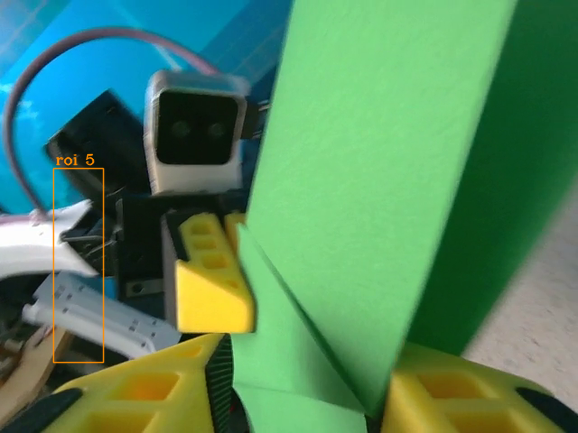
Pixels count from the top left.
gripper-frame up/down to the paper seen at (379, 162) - 0.051 m up.
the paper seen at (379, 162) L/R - Right.
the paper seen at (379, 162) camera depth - 0.071 m.
